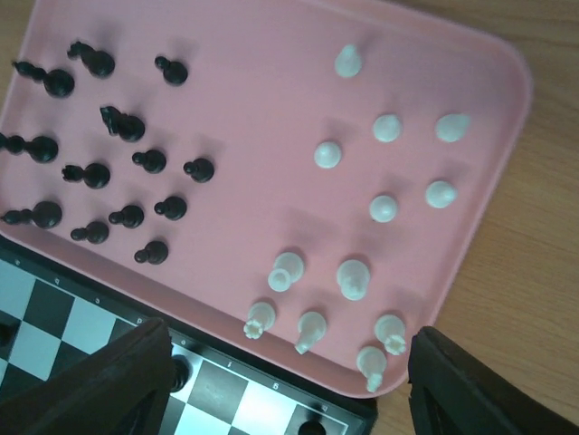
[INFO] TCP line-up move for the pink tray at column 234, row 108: 1.5 inches to the left, 1.4 inches up
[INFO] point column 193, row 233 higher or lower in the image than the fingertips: higher
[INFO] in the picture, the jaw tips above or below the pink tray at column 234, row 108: below
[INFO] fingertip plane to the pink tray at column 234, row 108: 6.3 inches
